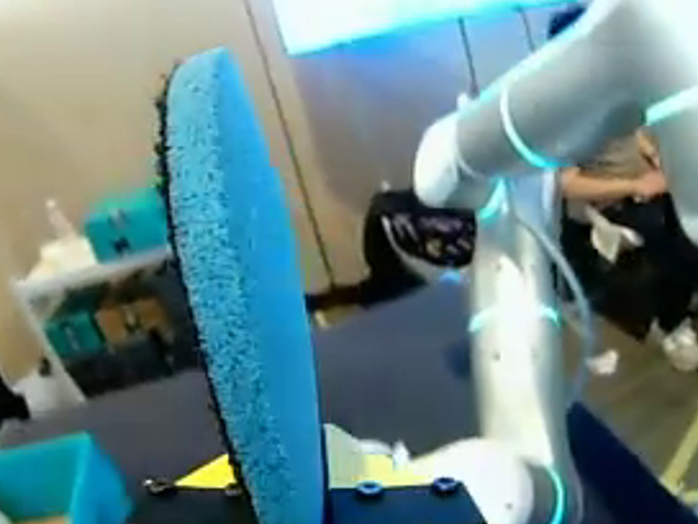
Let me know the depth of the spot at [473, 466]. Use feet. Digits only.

1.3

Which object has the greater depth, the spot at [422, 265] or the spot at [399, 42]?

spot at [399, 42]

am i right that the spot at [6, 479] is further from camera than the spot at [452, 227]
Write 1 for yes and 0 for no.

0

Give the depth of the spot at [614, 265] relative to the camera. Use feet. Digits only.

6.0

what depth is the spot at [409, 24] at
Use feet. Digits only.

5.5

